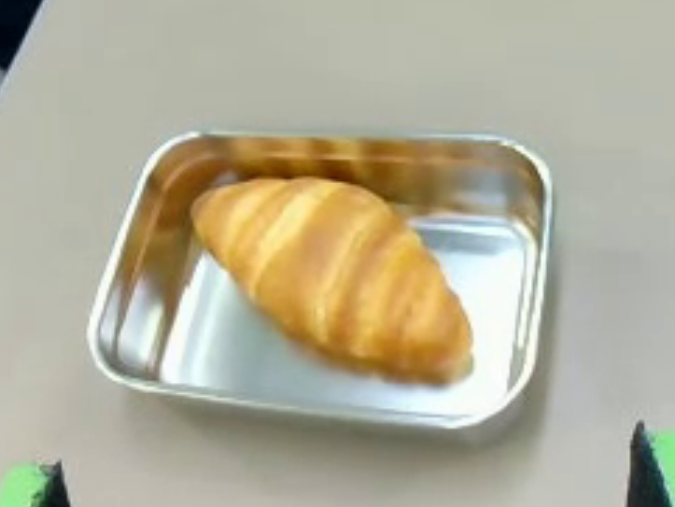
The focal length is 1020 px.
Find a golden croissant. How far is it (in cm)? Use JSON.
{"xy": [317, 250], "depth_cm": 42.2}
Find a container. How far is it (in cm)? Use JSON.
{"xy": [175, 329], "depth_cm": 46.6}
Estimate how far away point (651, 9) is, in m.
0.50
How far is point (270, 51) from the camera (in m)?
0.55
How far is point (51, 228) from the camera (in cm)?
52.2
